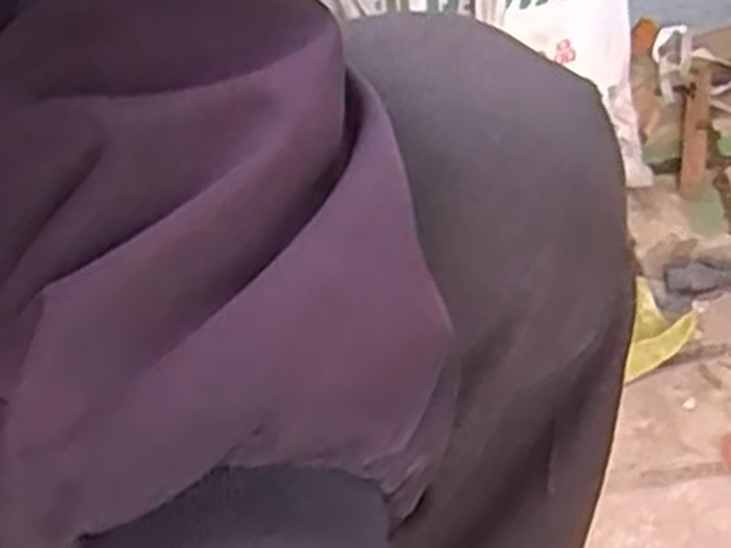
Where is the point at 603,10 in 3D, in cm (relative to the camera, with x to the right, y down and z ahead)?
(20.3, -22.3, 88.9)

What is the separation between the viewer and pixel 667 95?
3.367 ft

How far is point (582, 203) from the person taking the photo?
0.318 meters

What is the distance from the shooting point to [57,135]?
248mm

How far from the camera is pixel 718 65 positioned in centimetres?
103.0

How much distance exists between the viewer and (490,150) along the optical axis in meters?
0.310

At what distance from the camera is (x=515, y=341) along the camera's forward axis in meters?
0.320

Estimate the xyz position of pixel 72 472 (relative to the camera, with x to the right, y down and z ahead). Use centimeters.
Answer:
(-5.4, 3.7, 20.3)

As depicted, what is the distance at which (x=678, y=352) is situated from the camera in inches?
32.19

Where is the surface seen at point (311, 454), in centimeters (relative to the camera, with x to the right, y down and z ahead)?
(-1.0, 3.5, 20.6)

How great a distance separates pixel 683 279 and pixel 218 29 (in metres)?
0.665

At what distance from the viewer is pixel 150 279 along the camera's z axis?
8.84 inches

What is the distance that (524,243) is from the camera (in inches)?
12.21

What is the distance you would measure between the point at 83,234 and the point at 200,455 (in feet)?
0.223
